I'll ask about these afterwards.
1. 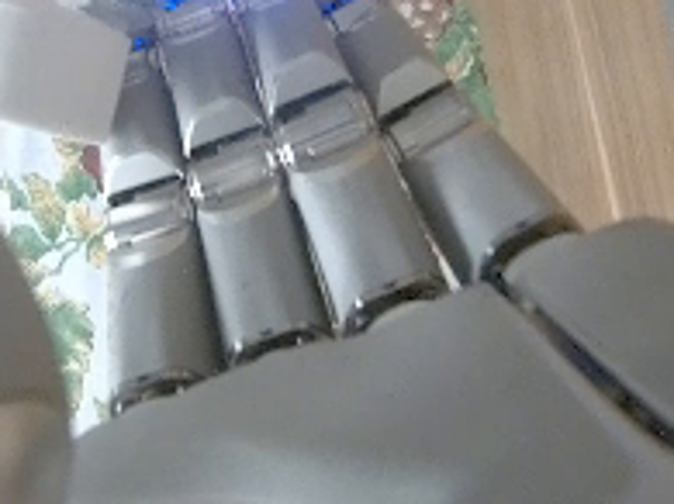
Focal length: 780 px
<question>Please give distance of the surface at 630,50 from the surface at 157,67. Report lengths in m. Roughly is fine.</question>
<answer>0.28 metres</answer>
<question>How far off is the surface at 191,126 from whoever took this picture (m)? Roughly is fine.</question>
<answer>0.12 metres</answer>
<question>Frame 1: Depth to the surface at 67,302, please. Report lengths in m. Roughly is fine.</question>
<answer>0.53 metres</answer>
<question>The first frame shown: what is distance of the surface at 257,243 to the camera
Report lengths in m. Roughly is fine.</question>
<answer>0.10 metres</answer>
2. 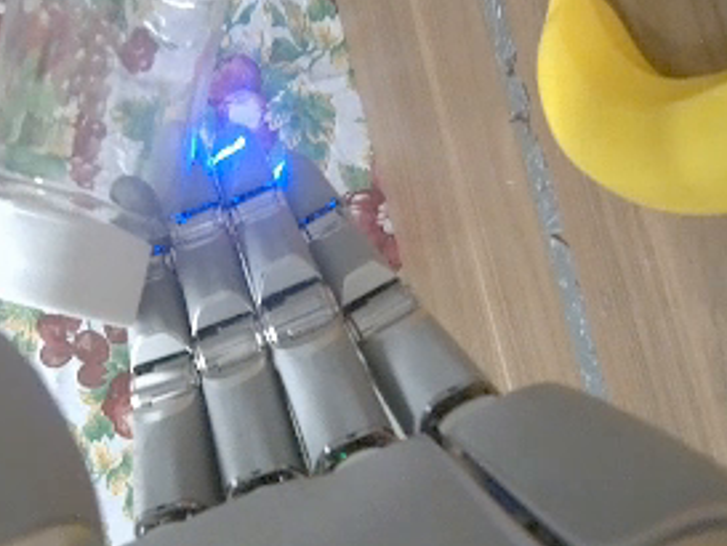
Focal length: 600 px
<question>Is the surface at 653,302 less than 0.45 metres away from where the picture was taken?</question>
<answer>yes</answer>
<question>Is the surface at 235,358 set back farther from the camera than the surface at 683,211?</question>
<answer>no</answer>
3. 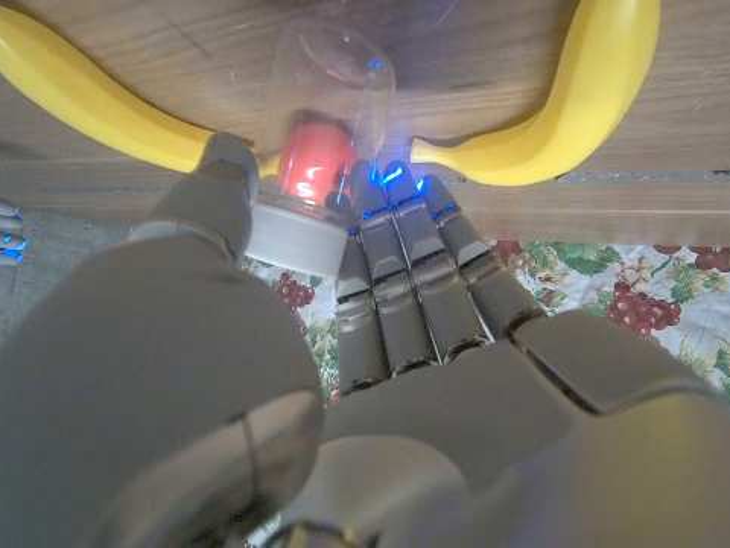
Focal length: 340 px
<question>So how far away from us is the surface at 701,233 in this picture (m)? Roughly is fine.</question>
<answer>0.37 metres</answer>
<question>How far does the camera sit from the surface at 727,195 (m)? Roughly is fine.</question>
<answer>0.26 metres</answer>
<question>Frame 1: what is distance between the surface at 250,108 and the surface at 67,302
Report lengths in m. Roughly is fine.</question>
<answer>0.45 metres</answer>
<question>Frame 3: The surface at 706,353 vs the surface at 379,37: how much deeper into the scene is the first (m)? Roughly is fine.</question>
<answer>0.25 metres</answer>
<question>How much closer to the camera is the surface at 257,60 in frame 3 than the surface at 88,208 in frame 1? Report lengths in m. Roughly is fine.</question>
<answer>0.34 metres</answer>
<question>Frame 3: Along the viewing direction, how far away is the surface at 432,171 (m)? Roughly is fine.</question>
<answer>0.29 metres</answer>
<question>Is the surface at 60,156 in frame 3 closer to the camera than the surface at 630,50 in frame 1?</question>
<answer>no</answer>
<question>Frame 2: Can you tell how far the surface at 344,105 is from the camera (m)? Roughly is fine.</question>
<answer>0.58 metres</answer>
